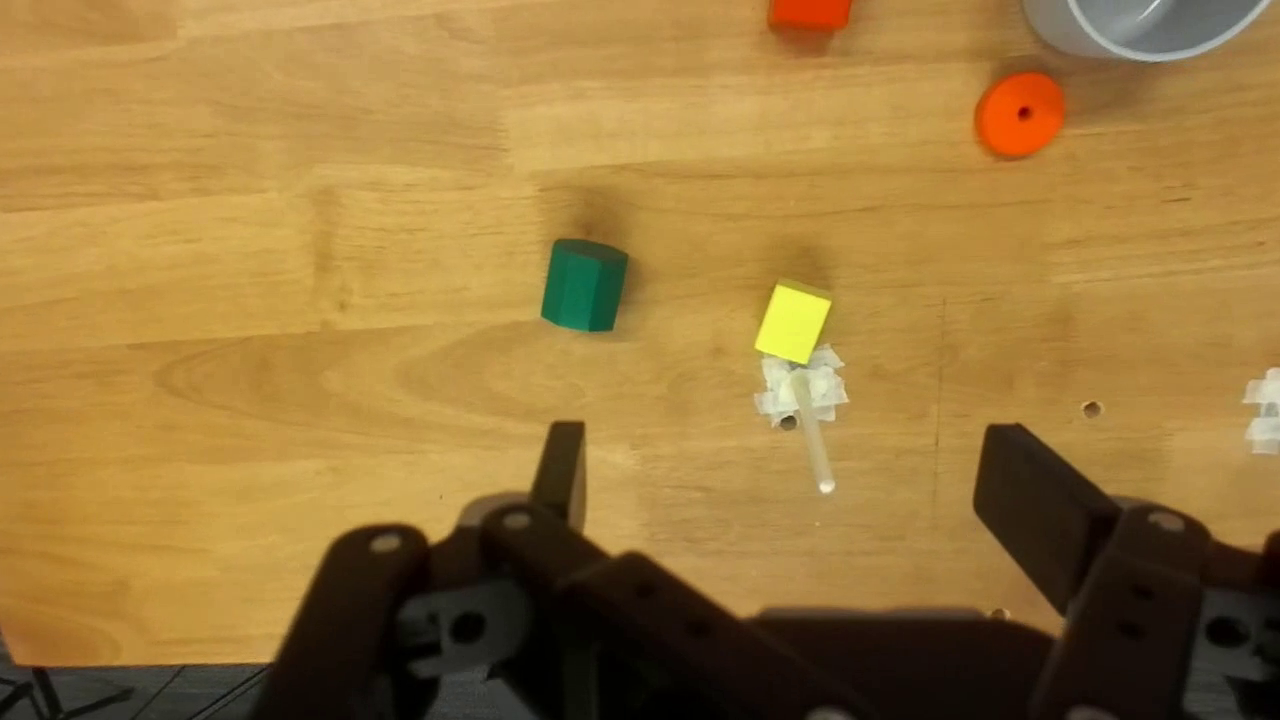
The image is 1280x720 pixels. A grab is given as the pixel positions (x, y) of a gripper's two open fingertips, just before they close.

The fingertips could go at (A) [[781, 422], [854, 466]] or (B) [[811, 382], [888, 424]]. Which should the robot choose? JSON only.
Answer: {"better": "A", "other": "misses"}

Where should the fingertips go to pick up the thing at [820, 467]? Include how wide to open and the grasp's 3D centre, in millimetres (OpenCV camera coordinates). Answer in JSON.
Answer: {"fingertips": [[783, 439], [846, 440]], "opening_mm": 28, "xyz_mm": [79, 35, 336]}

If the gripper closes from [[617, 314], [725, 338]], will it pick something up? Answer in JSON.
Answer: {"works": false, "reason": "finger_hits_object"}

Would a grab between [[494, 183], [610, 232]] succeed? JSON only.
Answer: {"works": false, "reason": "finger_hits_object"}

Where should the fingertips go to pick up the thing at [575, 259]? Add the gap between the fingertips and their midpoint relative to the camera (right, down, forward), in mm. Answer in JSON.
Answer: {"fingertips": [[533, 267], [643, 292]], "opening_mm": 58, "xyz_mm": [-28, -43, 378]}

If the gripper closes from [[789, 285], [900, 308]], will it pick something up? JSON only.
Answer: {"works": false, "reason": "finger_hits_object"}

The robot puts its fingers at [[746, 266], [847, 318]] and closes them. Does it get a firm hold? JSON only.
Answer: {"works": true}

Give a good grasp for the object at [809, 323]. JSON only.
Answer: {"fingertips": [[740, 298], [832, 328]]}

